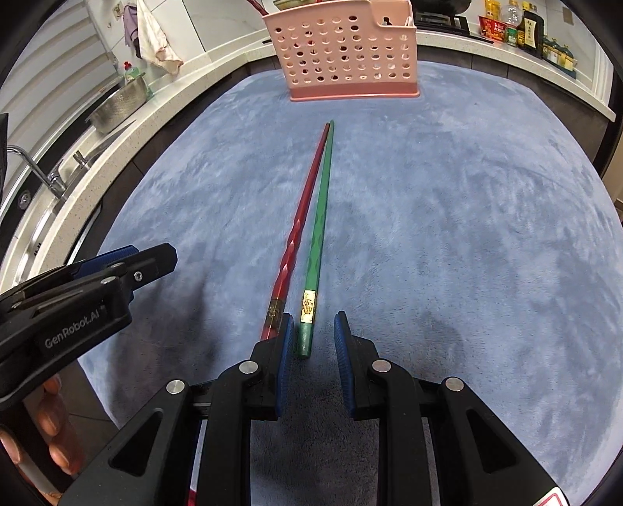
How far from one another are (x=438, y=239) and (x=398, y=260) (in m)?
0.033

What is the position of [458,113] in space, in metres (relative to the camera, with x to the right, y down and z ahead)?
(0.176, -0.179, 0.211)

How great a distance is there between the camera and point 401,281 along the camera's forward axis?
138 millimetres

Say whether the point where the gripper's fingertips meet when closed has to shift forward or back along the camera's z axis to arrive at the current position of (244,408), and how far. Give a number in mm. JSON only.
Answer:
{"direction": "back", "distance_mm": 69}

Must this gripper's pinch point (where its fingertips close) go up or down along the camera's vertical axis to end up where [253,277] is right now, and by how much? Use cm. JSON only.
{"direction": "up", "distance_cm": 2.6}

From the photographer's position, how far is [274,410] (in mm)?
64

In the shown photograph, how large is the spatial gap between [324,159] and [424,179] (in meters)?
0.090

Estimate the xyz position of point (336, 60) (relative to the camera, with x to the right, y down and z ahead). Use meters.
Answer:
(0.029, -0.252, 0.222)

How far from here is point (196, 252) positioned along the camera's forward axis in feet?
0.618

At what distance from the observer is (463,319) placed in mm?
117

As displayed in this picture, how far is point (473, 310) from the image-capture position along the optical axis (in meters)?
0.117

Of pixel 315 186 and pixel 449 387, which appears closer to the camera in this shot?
pixel 449 387

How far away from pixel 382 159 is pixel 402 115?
0.300ft

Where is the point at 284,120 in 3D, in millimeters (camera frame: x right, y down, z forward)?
(-37, -181, 268)

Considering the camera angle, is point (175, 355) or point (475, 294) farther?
point (175, 355)

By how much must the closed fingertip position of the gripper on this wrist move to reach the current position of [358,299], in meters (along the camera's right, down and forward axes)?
(0.025, -0.015, 0.010)

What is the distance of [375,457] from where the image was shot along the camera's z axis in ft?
0.299

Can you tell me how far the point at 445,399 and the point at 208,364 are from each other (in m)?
0.139

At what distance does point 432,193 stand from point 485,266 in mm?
70

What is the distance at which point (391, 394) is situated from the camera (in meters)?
0.063

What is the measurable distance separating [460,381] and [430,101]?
317 millimetres

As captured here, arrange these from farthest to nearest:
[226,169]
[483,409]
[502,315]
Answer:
[226,169]
[502,315]
[483,409]

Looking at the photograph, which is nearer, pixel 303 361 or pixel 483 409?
pixel 483 409

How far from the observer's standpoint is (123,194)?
0.336 metres

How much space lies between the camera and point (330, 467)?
0.306 ft

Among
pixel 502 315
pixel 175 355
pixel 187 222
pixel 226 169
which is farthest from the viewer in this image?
pixel 226 169

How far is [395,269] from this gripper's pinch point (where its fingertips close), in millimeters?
61
